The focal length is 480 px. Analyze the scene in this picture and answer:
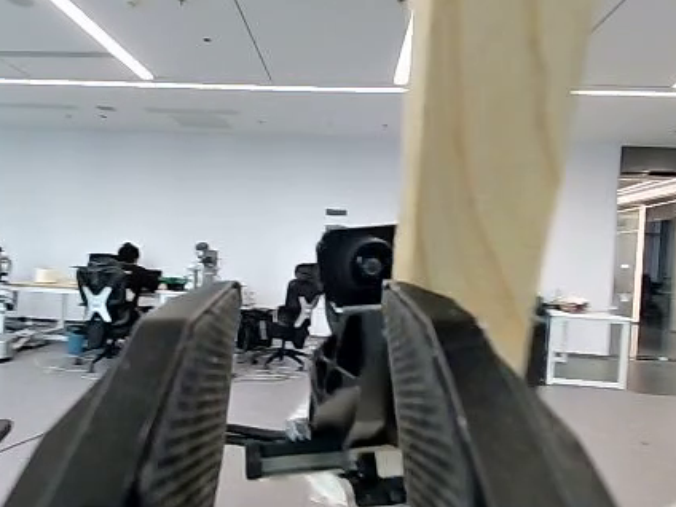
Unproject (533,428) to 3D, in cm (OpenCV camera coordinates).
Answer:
(2.4, 2.1, 6.1)

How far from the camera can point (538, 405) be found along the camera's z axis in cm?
6.4

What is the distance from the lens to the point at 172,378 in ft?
0.207

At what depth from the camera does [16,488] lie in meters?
0.052

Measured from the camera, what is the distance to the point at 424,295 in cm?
8.4

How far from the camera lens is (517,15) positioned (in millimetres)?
134

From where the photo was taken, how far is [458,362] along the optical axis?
0.068 meters

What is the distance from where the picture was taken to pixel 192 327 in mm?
71

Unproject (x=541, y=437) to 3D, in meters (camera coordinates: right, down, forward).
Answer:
(0.024, 0.022, 0.061)

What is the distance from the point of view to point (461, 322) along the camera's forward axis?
7.5 cm

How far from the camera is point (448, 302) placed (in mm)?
81
